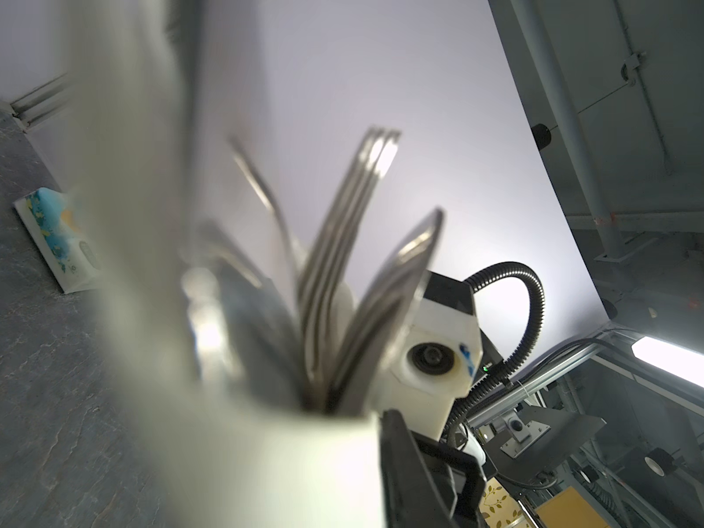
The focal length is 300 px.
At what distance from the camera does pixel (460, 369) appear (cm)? 12.7
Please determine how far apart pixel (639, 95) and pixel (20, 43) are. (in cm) 318.5
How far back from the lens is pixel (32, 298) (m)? 0.399
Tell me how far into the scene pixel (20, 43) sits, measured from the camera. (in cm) 47.0
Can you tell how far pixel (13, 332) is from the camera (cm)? 36.0
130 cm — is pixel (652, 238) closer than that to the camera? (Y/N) N
